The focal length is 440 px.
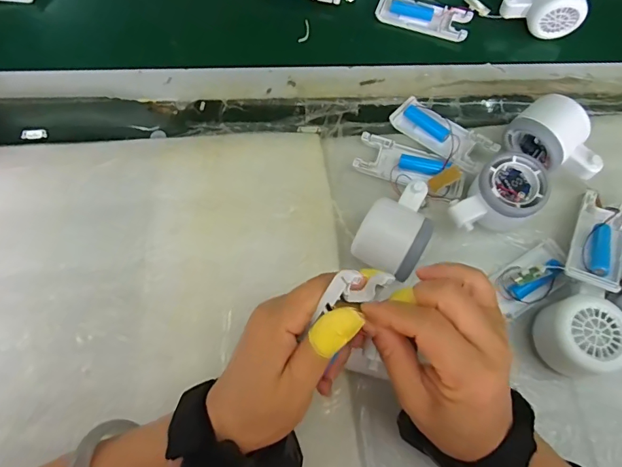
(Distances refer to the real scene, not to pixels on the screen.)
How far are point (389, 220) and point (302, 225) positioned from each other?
85mm

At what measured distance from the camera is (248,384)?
0.857ft

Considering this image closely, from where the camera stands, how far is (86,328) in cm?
38.6

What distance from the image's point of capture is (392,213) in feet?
1.153

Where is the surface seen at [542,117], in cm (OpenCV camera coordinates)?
(21.4, -10.7, 38.2)

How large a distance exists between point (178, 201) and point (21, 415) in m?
0.204

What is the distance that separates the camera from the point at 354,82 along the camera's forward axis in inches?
17.98

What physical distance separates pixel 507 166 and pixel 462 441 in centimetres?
22.5

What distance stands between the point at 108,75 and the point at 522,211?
1.417ft

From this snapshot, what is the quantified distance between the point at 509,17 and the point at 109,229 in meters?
0.470

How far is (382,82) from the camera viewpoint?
45.4cm

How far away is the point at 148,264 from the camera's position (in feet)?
1.307

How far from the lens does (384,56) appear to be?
0.472 meters

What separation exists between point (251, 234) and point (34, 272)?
0.193 meters

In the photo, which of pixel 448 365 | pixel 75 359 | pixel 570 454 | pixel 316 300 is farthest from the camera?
pixel 75 359

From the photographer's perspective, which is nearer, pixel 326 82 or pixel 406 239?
pixel 406 239

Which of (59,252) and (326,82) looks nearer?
(59,252)

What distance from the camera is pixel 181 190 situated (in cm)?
41.8

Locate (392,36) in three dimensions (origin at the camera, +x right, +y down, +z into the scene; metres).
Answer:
(0.094, -0.225, 0.478)

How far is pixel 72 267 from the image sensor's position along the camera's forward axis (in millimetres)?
403

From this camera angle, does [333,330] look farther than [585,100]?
No

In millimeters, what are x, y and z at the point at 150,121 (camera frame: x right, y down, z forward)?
(-161, -114, 447)

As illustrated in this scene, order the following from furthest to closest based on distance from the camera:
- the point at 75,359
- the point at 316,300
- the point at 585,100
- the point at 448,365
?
the point at 585,100 > the point at 75,359 > the point at 316,300 > the point at 448,365
